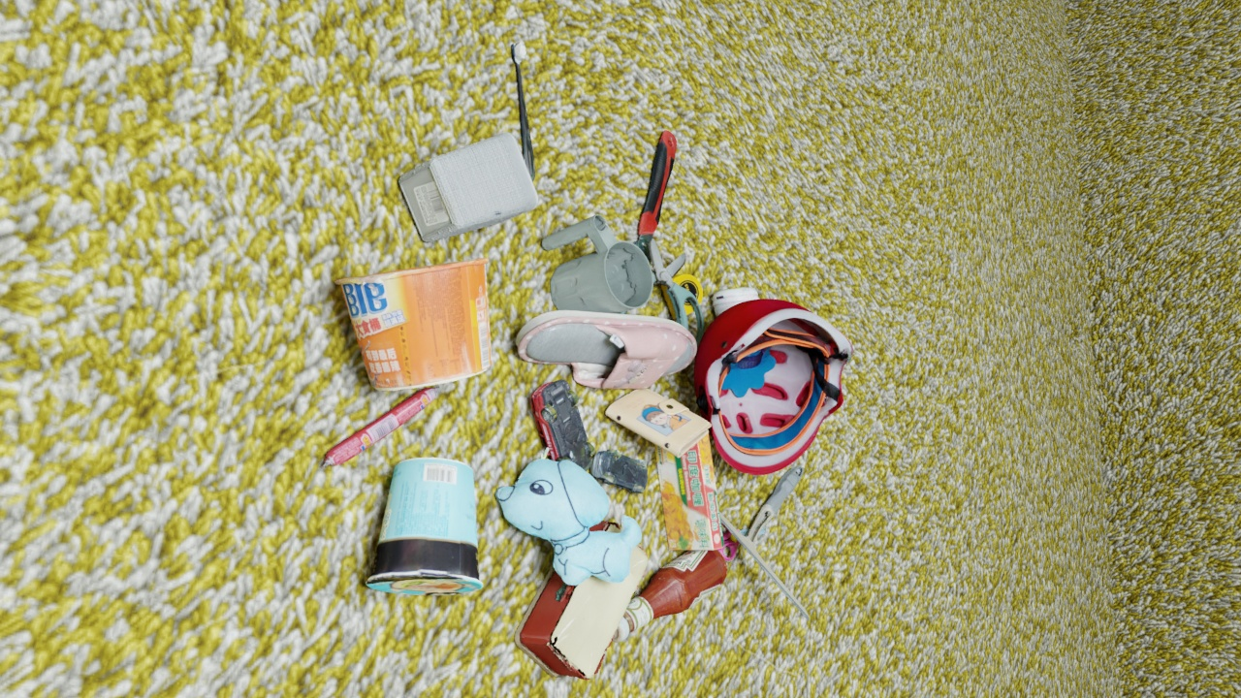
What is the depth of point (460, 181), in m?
0.936
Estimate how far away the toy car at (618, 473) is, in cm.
111.7
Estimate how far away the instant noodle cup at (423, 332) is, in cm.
88.3
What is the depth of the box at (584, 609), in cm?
101.8
